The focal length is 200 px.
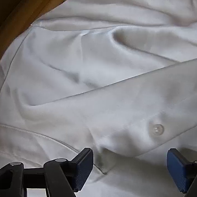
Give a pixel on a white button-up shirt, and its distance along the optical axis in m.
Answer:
[122,65], 0.206 m

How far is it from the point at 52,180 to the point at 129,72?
0.143 meters

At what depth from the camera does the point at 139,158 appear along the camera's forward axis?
167 millimetres

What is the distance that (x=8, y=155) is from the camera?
0.640 feet

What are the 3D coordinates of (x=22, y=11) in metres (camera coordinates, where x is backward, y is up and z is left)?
(-0.294, 0.136, 0.126)

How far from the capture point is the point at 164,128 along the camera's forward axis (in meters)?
0.173

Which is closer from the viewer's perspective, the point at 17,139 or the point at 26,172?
the point at 26,172

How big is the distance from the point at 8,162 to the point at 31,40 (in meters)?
0.150

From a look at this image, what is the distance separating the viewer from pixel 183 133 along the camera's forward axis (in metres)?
0.166

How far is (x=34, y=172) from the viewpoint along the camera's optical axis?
0.094 m

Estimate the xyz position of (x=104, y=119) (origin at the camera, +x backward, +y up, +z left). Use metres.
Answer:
(-0.189, -0.019, -0.005)

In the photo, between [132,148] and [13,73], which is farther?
[13,73]

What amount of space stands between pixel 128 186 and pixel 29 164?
3.79 inches

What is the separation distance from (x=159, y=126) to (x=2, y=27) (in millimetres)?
276

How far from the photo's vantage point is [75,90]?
20.8 cm

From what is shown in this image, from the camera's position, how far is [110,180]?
0.542 feet

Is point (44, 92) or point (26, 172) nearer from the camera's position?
point (26, 172)

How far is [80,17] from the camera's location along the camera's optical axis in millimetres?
246
